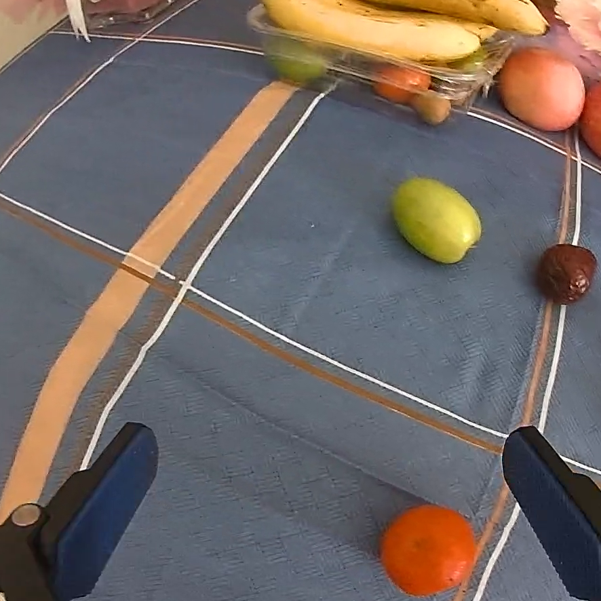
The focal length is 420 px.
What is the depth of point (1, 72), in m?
0.339
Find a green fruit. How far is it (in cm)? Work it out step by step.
Pixel: (438, 222)
Opposite edges: (399, 186), (468, 249)
Apparent size = sqrt((468 - 399)**2 + (249 - 186)**2) = 93 px
Actual size ~ 4.9 cm
Depth = focal length * actual size / apparent size = 420 * 4.9 / 93 = 22.1 cm
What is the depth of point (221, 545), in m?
0.161
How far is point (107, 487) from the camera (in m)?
0.073
